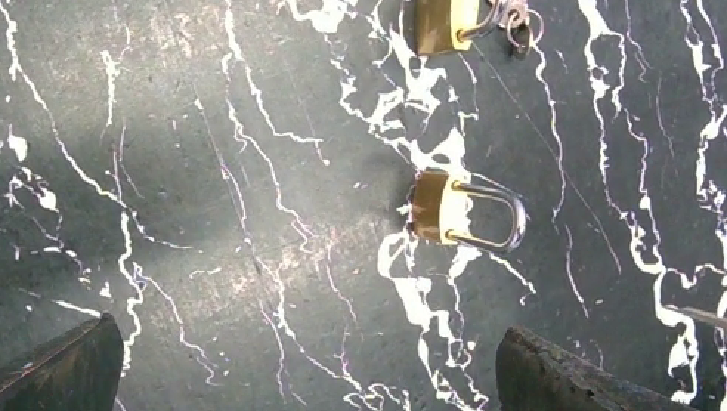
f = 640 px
<question>Tell me how far into the scene pixel (469, 300) sits, measured from the camera.
(1) 0.159 m
(2) 0.316 m
(3) 0.629 m</question>
<answer>2</answer>
<question>What's the camera's distance to pixel (229, 194)?
(1) 0.264 m
(2) 0.136 m</question>
<answer>1</answer>
<question>Which is closer: pixel (393, 399), pixel (110, 70)?
(1) pixel (393, 399)
(2) pixel (110, 70)</question>
<answer>2</answer>
<question>From this vantage point, how far off is pixel (387, 126)?
(1) 0.529 m
(2) 0.288 m
(3) 0.157 m</question>
<answer>2</answer>
<question>Pixel (179, 393): less than 0.61 m from camera?
(1) Yes
(2) No</question>
<answer>1</answer>
<question>Depth reading at pixel (318, 330)?
(1) 0.287 m
(2) 0.162 m</question>
<answer>1</answer>
<question>how far is it pixel (387, 126) to pixel (110, 70)
(1) 0.183 m
(2) 0.283 m
(3) 0.118 m</question>
<answer>3</answer>
